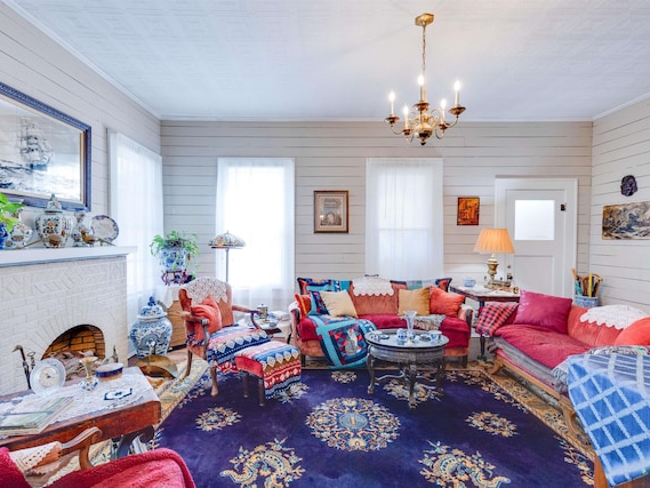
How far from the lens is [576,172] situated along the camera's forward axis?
5057 mm

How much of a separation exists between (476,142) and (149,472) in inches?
205

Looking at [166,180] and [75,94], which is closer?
[75,94]

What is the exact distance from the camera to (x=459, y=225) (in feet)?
16.6

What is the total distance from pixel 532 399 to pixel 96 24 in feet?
15.4

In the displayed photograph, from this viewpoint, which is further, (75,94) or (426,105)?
(75,94)

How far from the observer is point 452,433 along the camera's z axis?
8.14 feet

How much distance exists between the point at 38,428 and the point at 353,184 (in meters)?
4.25

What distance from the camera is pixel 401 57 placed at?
3217 millimetres

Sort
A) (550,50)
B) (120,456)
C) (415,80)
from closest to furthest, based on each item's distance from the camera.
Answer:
(120,456) → (550,50) → (415,80)

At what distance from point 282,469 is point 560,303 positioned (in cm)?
306

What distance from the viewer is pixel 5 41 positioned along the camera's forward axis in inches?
94.3

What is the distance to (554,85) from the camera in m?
3.86

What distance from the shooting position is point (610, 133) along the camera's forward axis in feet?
15.6

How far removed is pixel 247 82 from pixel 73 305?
269 cm

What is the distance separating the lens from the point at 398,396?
306 cm

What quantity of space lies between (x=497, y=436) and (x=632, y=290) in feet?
10.9

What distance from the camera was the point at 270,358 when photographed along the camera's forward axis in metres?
2.88

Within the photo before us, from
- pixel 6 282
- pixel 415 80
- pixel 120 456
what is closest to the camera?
pixel 120 456

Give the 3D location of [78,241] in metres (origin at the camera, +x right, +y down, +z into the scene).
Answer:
(-2.10, -0.02, 2.92)

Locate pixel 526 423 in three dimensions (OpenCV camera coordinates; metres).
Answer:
(1.49, 1.33, 2.62)

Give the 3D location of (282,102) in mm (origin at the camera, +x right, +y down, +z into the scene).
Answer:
(-526, -1752, 4302)

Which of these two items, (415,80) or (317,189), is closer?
(415,80)
